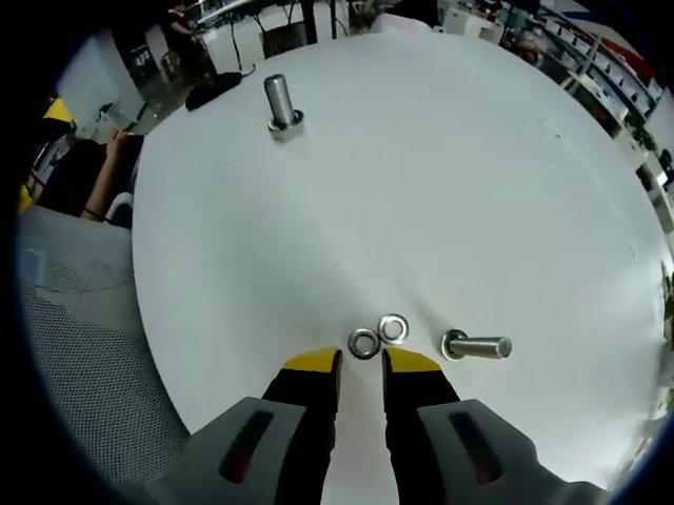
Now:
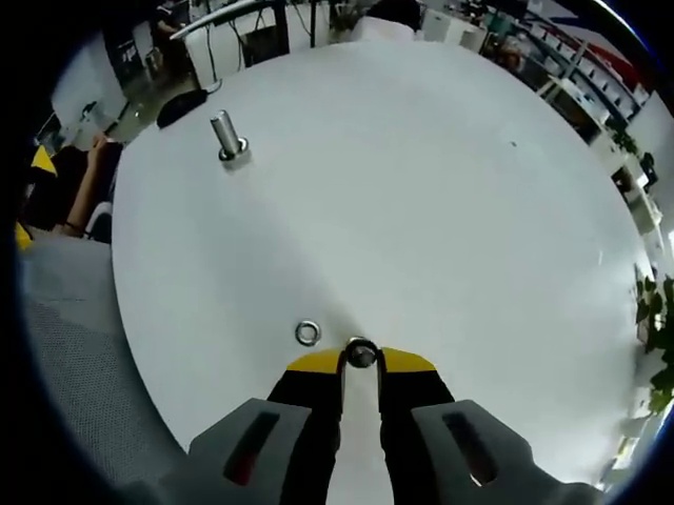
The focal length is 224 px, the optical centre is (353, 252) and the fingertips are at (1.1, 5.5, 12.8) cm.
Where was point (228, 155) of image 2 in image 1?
[279, 125]
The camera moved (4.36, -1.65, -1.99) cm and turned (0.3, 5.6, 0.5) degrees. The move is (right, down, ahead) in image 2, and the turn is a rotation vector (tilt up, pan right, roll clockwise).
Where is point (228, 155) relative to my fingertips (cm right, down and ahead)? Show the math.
In image 1: (279, 125)
Lens distortion: large, but it mostly cancels out here
Corrected for the turn = (279, 125) rotated by (-0.3, -5.6, -0.5) degrees = (253, 122)
Shift in y = 122 − 155 = -33 px
Pixels from centre = 122 − 252 = -130 px
Depth = (focal length × move down − pixels from centre × move ahead) ÷ shift = (224 × (-1.65) − (-130) × (-1.99)) ÷ (-33) = (-369.6 − 258.7) ÷ (-33) = -628.3 ÷ (-33) = 19.0 cm
Right of the camera ≈ -13.0 cm
Down from the camera ≈ -10.1 cm
Offset = (right, down, depth) − fingertips = (-13.0, -10.1, 19.0) − (1.1, 5.5, 12.8) = (-14.1, -15.6, 6.2) cm
Between the fingers? no
